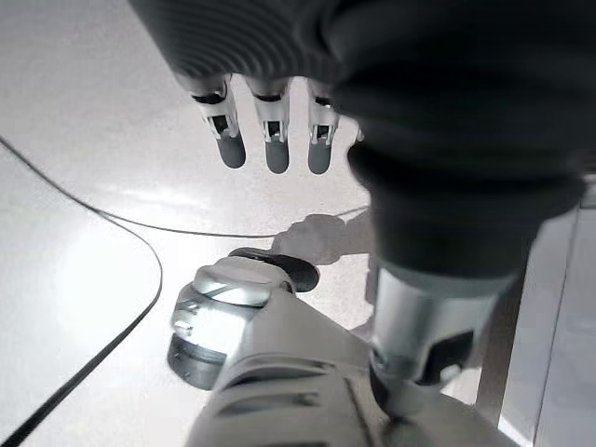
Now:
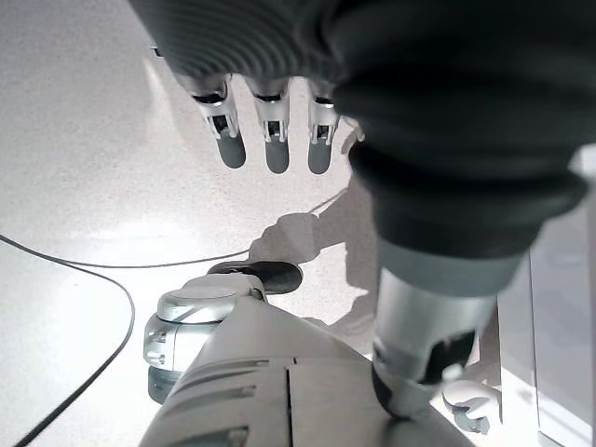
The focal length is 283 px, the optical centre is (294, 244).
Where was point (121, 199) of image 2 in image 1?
[163, 164]
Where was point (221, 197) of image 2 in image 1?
[258, 183]
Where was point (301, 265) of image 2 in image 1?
[319, 267]
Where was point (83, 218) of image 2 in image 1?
[123, 173]
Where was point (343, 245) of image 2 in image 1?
[366, 257]
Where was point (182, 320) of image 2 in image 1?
[215, 296]
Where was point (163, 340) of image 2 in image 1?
[195, 312]
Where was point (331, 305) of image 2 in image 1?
[343, 314]
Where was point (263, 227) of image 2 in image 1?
[291, 222]
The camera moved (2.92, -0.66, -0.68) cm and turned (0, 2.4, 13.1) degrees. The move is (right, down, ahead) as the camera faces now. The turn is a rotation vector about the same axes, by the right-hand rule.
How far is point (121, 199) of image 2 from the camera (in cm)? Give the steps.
Same point in image 1: (163, 164)
Lens distortion: small
Corrected for the turn = (163, 164) rotated by (0, -2.4, -13.1) degrees = (133, 196)
Disparity in x = 133 - 121 = 12 px
Pixels from centre = 133 - 294 = -161 px
Depth = (focal length * move right - pixels from centre * move ahead) / disparity = (283 * 2.92 - (-161) * (-0.68)) / 12 = (826.36 - 109.48) / 12 = 716.88 / 12 = 59.7 cm
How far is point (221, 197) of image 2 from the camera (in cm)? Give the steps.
Same point in image 1: (258, 183)
Lens distortion: small
Corrected for the turn = (258, 183) rotated by (0, -2.4, -13.1) degrees = (233, 194)
Disparity in x = 233 - 221 = 12 px
Pixels from centre = 233 - 294 = -61 px
Depth = (focal length * move right - pixels from centre * move ahead) / disparity = (283 * 2.92 - (-61) * (-0.68)) / 12 = (826.36 - 41.48) / 12 = 784.88 / 12 = 65.4 cm
